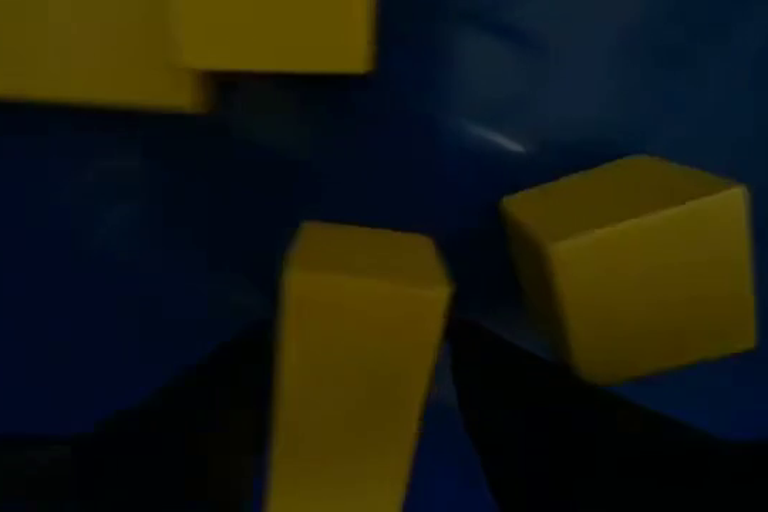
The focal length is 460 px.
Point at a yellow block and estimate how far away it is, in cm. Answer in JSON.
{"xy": [629, 232], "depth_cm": 7.3}
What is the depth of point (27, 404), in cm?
12.8
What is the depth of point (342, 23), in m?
0.065
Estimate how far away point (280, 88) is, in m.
0.095
